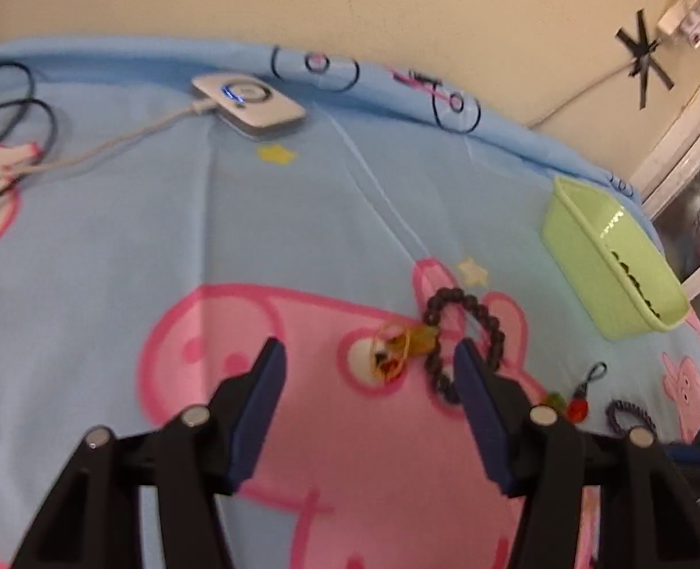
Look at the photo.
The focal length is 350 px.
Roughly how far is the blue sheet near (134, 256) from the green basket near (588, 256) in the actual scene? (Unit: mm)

Between the blue sheet near (134, 256) and the green basket near (588, 256), the distance is 309mm.

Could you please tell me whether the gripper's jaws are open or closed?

The gripper's jaws are open, with a clear gap between them.

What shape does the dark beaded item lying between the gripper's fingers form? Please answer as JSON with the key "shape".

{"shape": "ring"}

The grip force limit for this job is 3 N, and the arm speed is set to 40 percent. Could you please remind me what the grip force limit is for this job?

The grip force limit for this job is 3 N.

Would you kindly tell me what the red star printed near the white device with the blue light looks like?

The star printed near the white device is actually yellow rather than red, and it is a small, plain shape on the blue cloth.

